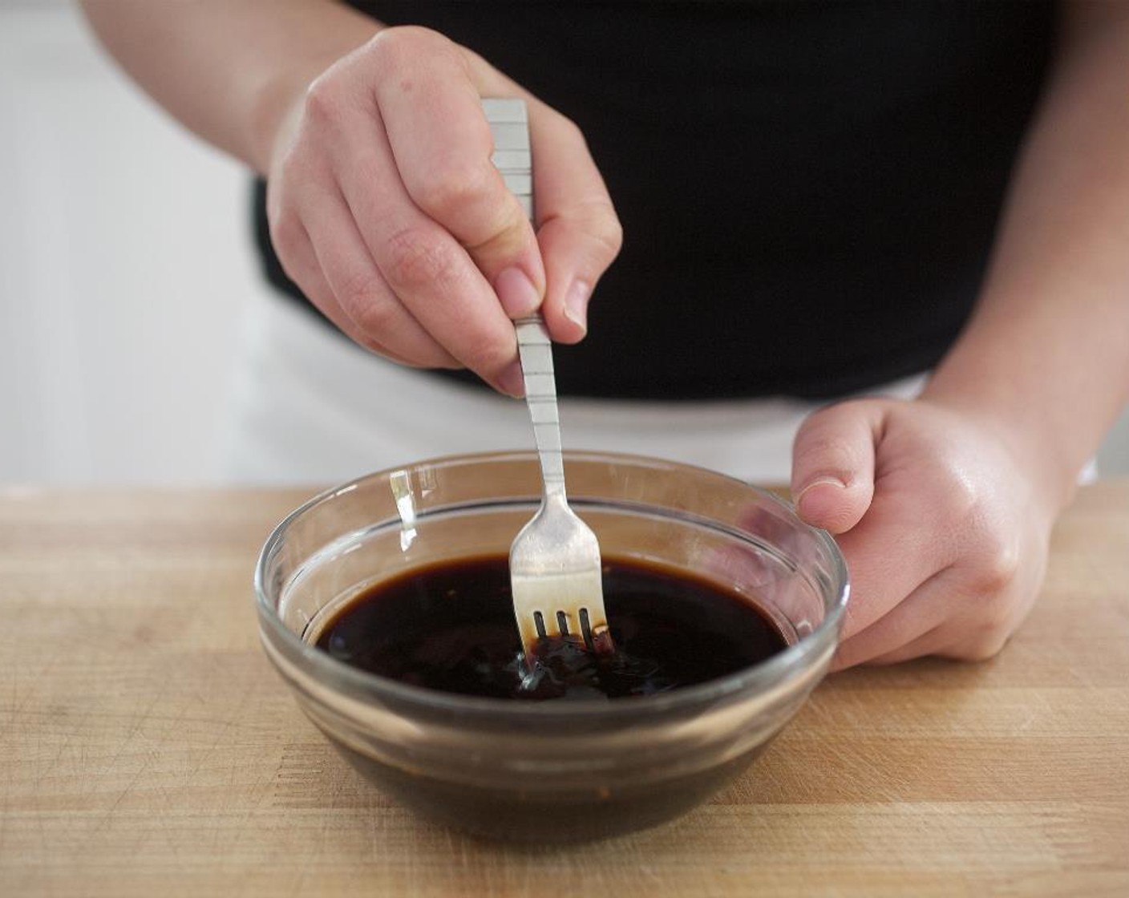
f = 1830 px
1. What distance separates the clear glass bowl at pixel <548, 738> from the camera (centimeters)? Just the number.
42.6
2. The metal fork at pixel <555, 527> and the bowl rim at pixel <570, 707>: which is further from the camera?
metal fork
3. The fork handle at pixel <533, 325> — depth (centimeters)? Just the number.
52.2
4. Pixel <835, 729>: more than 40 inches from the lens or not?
no
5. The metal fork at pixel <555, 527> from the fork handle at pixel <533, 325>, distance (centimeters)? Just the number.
5.8
